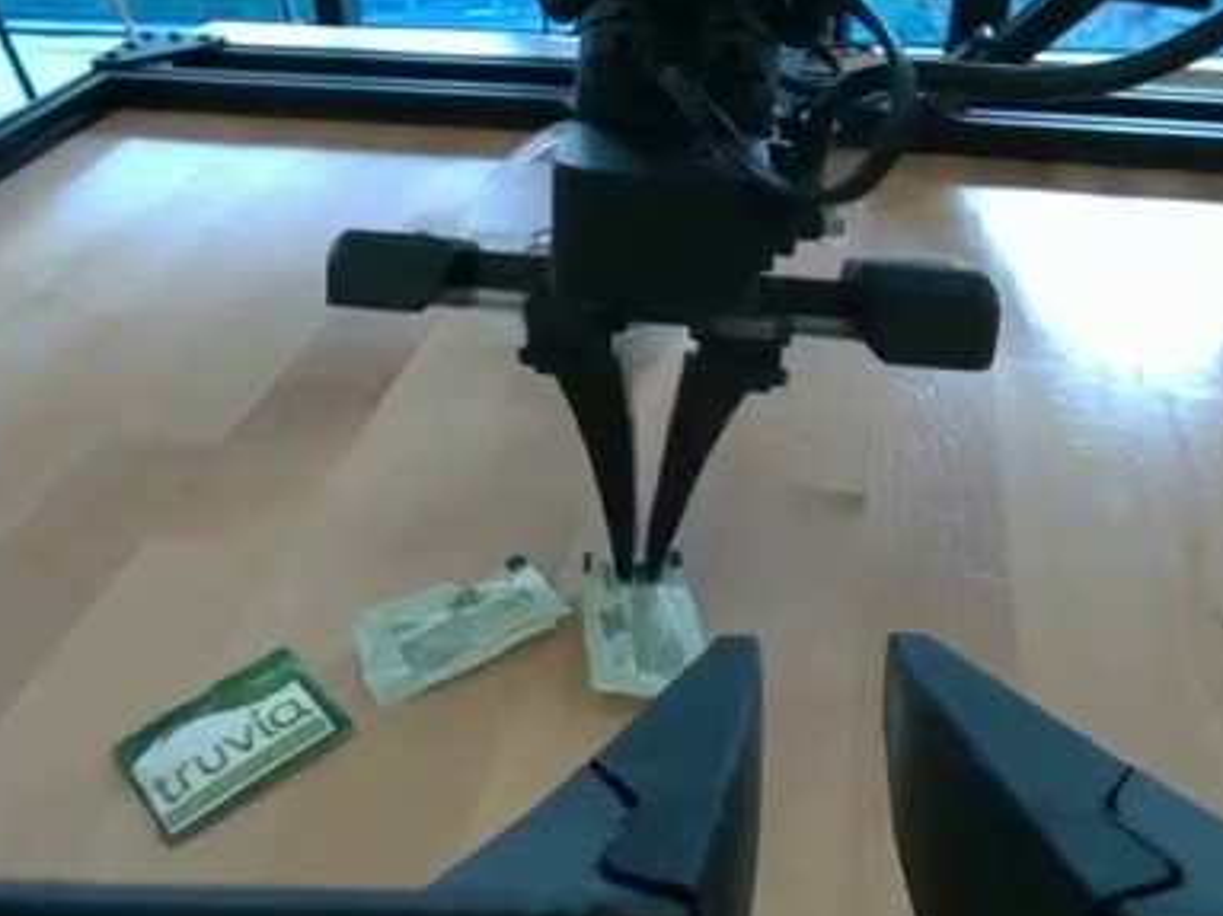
approx. length of the paper at (445, 630): 0.058m.
